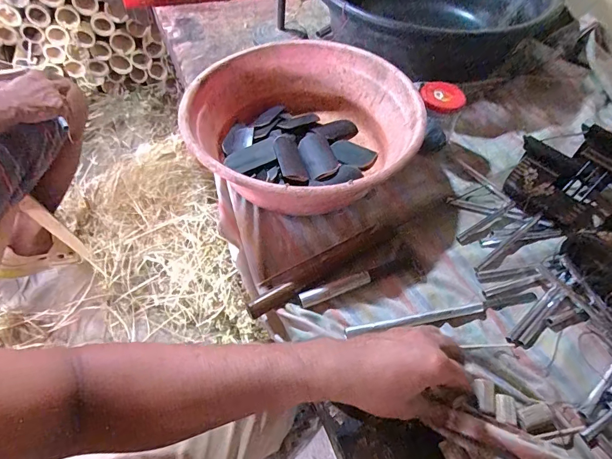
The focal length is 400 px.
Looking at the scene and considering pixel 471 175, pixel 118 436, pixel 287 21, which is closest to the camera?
pixel 118 436

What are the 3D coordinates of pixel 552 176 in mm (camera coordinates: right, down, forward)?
(322, -69, 520)

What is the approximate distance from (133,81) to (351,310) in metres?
1.330

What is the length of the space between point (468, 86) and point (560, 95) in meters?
0.161

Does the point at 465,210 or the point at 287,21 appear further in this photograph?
the point at 287,21

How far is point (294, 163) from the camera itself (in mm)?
560

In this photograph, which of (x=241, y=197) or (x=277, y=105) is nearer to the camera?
(x=241, y=197)

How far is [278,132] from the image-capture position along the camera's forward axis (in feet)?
1.974

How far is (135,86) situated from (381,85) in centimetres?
115.3

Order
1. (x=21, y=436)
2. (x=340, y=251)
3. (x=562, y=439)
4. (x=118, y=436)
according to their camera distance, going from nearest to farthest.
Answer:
(x=21, y=436), (x=118, y=436), (x=562, y=439), (x=340, y=251)

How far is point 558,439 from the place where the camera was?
0.392 metres

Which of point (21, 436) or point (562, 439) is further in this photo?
point (562, 439)

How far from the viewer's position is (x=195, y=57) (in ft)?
2.555

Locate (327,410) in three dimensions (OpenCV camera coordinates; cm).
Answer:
(2.2, 18.4, 40.4)

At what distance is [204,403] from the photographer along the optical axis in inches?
12.53

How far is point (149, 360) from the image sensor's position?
32.7 cm

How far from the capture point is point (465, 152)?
637 mm

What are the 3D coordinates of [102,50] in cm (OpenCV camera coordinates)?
(-67.0, -58.9, 130.9)

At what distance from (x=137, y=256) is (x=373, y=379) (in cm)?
79.2

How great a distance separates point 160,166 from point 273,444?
0.710 metres

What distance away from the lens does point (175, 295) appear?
3.290 ft

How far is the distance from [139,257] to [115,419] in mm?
721

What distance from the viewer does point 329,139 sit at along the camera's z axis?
0.622 m
